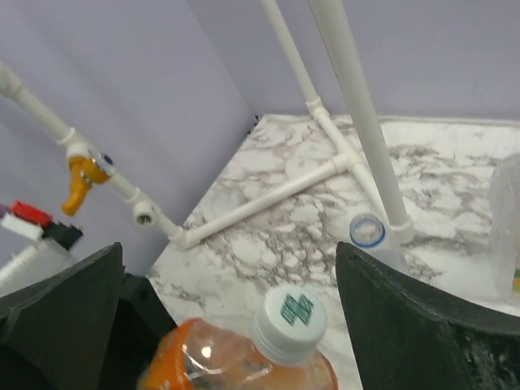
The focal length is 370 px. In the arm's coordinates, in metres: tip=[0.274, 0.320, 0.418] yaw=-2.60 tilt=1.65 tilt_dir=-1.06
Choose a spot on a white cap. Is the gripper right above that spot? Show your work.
White cap: pixel (290, 319)
Going straight down, the gripper lands: below the picture
Error right in the picture ≈ 0.012 m
Error up in the picture ≈ -0.014 m (as if seen from straight overhead; perspective puts the point's pixel above the landing spot)
Picture right, in the arm's axes = (cos(yaw), sin(yaw)) = (cos(-2.60), sin(-2.60)) = (-0.857, -0.516)
Picture up, in the arm's axes = (-sin(yaw), cos(yaw)) = (0.516, -0.857)
Move = error right * picture right + error up * picture up = 0.012 * (-0.857, -0.516) + (-0.014) * (0.516, -0.857) = (-0.018, 0.006) m
New position = tip + move = (0.274, 0.320) + (-0.018, 0.006) = (0.256, 0.326) m
Length of the move = sqrt((-0.018)^2 + 0.006^2) = 0.019 m
Lined up (within 0.02 m)? 0.019 < 0.02, so yes
